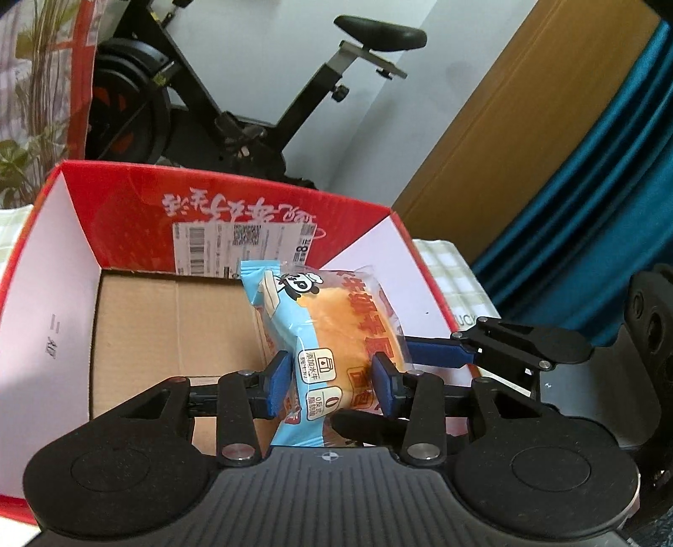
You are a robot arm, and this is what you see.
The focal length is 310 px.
> What depth would a depth sensor at the camera report for the spot at (466, 192)? Round it.
27 inches.
> Camera distance of the spot at (498, 242)? Round it.
31 inches.
> how far away is the spot at (350, 180) from the camera in this shot
Round it.
45 inches.
> Need depth of the spot at (435, 147) from the camera. Round it.
26 inches.
> What's the z-distance of the spot at (298, 491) from the camera? Round it.
2 inches.
